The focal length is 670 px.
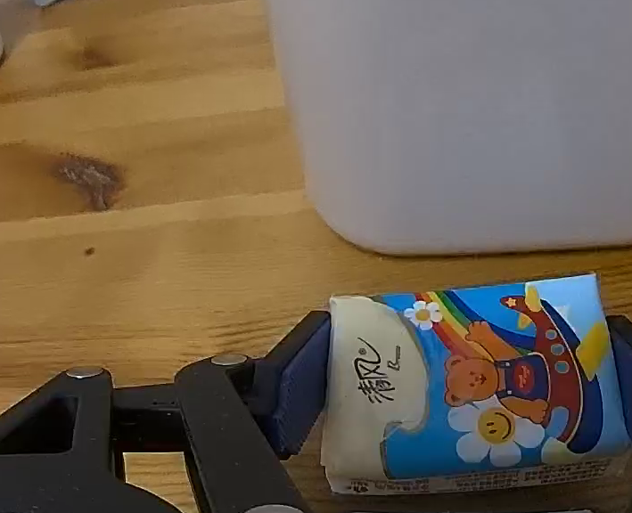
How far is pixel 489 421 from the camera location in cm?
12.8

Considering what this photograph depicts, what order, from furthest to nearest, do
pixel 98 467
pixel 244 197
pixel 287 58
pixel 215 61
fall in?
pixel 215 61 > pixel 244 197 > pixel 287 58 > pixel 98 467

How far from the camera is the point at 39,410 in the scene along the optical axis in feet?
0.306

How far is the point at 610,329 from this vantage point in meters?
0.130

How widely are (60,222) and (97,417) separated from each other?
16.6 cm

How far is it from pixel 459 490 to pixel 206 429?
0.069 m

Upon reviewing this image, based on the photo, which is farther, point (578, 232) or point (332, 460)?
point (578, 232)

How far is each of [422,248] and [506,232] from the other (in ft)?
0.086

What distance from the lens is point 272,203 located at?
23.3 cm

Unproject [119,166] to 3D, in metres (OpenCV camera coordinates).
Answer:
(-0.079, -0.033, 0.255)

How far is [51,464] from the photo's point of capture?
0.249 ft

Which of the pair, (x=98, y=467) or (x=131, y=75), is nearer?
(x=98, y=467)

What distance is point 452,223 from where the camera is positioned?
18.0cm

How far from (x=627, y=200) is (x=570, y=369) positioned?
6.4 cm

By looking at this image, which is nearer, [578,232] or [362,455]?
[362,455]

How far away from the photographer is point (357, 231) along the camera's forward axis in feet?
0.635

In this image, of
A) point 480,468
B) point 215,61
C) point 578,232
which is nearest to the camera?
point 480,468

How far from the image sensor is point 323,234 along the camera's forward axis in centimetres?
22.1

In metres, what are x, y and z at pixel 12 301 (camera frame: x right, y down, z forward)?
(-0.108, 0.018, 0.217)

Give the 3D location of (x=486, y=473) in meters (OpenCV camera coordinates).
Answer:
(0.033, 0.045, 0.128)

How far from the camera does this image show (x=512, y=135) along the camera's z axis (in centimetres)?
14.8

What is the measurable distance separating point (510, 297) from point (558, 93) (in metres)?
0.046
